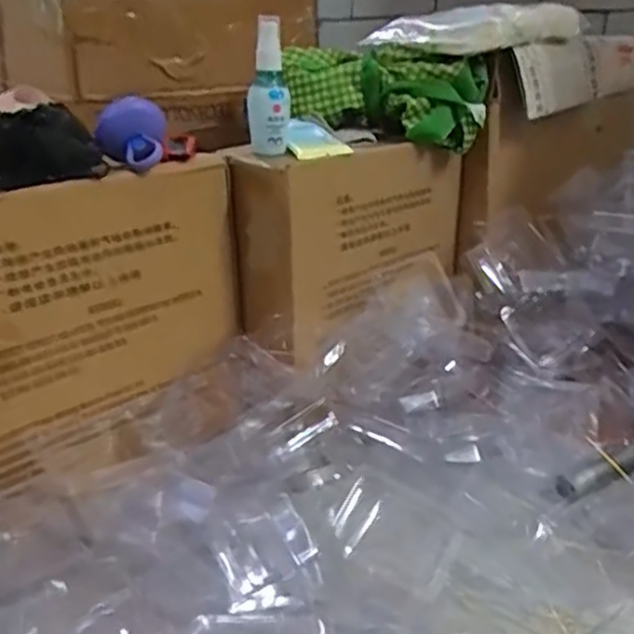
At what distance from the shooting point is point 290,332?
0.670m

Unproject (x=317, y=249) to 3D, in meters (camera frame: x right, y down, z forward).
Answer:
(0.000, -0.065, 0.676)

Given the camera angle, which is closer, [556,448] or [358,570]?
[358,570]

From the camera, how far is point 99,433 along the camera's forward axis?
24.45 inches

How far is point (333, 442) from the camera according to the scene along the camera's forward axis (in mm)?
650

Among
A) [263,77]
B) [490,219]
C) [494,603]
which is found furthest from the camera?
[490,219]

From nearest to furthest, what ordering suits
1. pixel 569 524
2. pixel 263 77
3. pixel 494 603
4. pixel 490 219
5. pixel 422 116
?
pixel 494 603, pixel 569 524, pixel 263 77, pixel 422 116, pixel 490 219

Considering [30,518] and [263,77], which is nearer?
[30,518]

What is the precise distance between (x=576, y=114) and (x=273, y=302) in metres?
0.466

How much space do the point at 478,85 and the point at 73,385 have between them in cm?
50.3

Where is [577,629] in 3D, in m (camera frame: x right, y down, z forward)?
(0.177, 0.213, 0.481)

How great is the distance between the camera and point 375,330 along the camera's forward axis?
0.658 m

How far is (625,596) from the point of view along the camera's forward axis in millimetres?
505

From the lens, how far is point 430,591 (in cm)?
50.7

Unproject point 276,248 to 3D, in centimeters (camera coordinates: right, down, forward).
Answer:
(-3.7, -6.4, 65.0)

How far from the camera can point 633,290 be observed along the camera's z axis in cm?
82.8

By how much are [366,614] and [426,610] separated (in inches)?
1.73

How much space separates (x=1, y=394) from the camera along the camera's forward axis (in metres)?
0.552

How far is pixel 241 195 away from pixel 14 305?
0.222 meters

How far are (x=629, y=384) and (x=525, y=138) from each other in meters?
0.305

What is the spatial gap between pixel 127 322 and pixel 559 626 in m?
0.412

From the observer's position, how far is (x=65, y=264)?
22.09 inches

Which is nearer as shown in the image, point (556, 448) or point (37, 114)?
point (37, 114)
